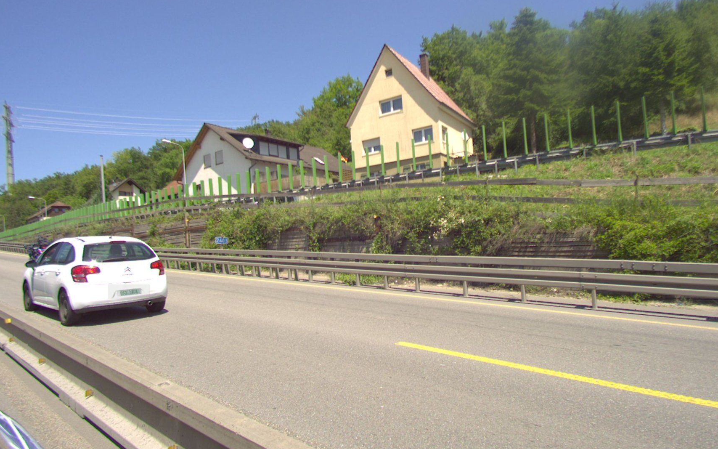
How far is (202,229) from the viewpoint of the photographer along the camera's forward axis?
63.4ft

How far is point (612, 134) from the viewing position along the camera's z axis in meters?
33.4

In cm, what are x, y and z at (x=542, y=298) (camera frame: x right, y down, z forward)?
(408, 159, 940)

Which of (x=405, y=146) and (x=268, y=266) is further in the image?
(x=405, y=146)

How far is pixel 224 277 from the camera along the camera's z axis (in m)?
15.6

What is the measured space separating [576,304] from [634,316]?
1268 millimetres

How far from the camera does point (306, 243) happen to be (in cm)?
1532

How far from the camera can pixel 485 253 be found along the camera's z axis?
11.0 m

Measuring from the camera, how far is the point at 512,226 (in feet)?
34.9

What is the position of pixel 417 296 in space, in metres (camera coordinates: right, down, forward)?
(1.39, 1.67, 9.98)

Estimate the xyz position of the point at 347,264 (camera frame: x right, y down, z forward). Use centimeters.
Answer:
(-39, 129, 1407)

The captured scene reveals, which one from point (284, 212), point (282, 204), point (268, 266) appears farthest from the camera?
point (282, 204)

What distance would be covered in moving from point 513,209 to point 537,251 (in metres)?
1.19

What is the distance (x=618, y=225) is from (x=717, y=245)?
1.68 m

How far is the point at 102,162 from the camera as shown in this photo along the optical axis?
160 ft

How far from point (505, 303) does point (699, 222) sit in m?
4.03

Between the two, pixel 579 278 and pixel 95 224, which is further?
pixel 95 224

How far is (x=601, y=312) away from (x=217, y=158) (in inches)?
1562

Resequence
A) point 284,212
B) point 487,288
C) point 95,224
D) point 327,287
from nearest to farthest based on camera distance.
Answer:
point 487,288 → point 327,287 → point 284,212 → point 95,224

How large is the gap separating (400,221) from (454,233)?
77.5 inches

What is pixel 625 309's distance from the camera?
7991 millimetres

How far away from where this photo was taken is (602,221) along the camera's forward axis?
31.5ft

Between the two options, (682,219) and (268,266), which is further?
(268,266)
